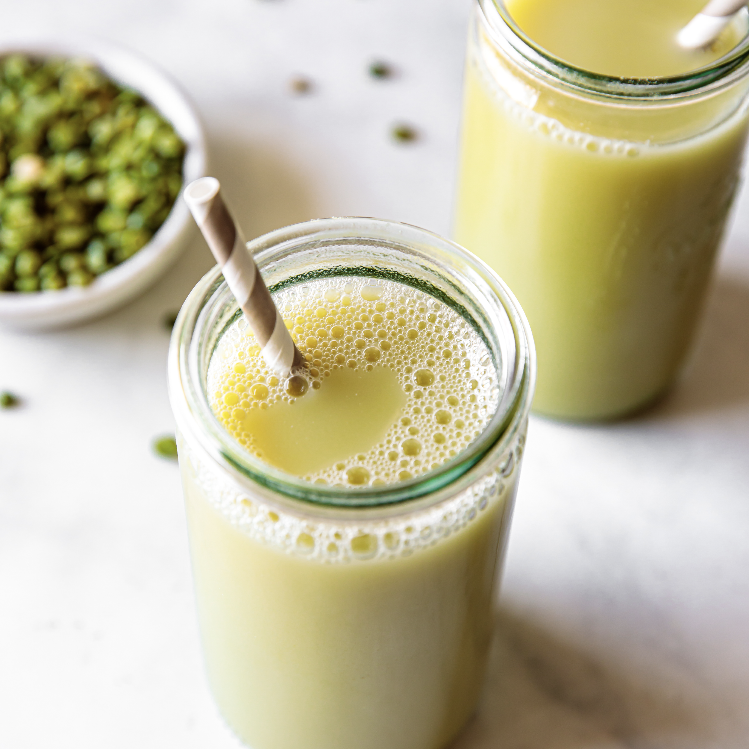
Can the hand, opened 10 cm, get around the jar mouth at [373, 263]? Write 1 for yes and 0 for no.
1
